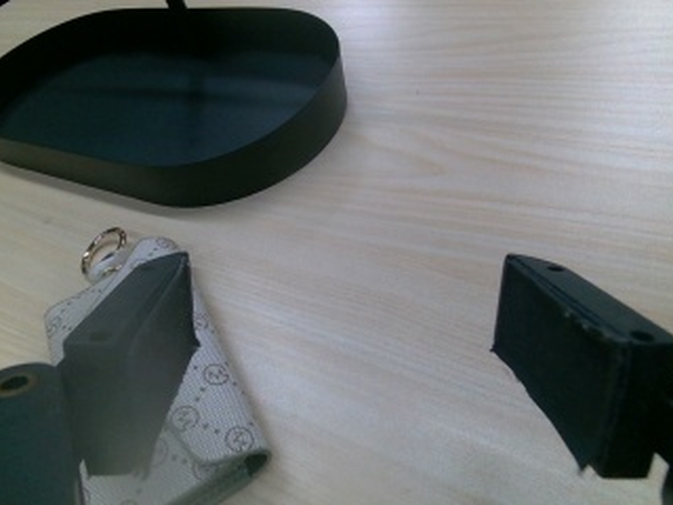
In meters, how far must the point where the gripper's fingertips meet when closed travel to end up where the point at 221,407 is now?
0.06

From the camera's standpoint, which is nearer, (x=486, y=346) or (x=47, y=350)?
(x=486, y=346)

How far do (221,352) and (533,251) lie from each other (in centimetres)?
12.6

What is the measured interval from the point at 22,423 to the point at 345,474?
0.11 m

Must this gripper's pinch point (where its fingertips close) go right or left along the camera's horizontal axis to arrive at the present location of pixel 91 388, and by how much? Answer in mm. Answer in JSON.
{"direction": "left", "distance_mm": 36}

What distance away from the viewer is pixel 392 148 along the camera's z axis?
0.24 meters

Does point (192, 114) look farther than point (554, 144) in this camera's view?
Yes

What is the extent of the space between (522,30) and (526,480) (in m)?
0.26

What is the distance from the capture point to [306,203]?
8.84 inches

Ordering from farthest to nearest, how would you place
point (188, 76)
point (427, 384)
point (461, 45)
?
point (188, 76) > point (461, 45) > point (427, 384)

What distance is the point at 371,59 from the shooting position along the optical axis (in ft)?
0.97

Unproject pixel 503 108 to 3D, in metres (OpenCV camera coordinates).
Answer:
(0.086, -0.075, 0.243)

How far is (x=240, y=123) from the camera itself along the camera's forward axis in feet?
0.89

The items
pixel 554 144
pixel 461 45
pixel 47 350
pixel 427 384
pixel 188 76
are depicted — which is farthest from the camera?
pixel 188 76

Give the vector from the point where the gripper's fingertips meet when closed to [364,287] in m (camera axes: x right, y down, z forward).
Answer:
(0.011, 0.006, 0.076)

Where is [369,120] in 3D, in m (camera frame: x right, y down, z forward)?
(0.018, -0.073, 0.255)

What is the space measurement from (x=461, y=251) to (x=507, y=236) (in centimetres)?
2.0

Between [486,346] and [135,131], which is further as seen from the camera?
[135,131]

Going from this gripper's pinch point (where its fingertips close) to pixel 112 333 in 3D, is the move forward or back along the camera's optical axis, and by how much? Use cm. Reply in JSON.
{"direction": "back", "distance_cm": 4.7}

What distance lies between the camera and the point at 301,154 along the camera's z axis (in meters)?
0.24

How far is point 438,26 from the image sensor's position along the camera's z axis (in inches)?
12.00

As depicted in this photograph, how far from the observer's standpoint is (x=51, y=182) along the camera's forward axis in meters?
0.28

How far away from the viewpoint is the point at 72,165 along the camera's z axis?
0.25 m

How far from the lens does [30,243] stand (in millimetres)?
242

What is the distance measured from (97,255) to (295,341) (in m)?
0.12

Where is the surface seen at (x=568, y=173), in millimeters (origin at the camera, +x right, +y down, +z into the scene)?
(102, -35, 208)

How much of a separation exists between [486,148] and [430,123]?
0.115ft
